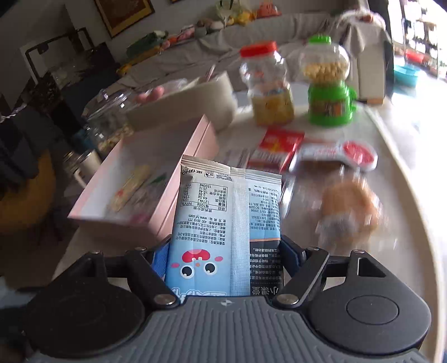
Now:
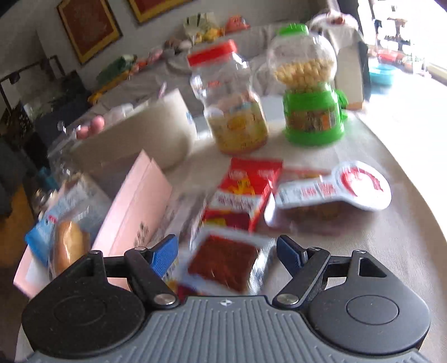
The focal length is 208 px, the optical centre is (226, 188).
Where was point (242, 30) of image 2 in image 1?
[273, 17]
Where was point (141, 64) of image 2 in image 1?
[172, 41]
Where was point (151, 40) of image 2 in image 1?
[183, 18]
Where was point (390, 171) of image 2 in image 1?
[380, 149]
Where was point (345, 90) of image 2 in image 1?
[367, 85]
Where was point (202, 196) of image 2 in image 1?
[245, 151]
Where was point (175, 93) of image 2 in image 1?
[223, 75]
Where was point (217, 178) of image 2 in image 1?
[256, 141]
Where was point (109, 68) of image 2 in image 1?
[140, 42]
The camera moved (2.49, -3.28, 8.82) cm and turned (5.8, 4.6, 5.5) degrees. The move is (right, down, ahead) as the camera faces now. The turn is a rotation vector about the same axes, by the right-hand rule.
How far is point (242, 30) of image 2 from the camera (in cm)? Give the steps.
In image 1: (273, 17)
Lens distortion: too large to triangulate
Depth by eye ≈ 144.4 cm
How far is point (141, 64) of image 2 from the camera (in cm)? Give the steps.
In image 1: (172, 41)
Lens distortion: too large to triangulate
Depth by eye ≈ 168.9 cm
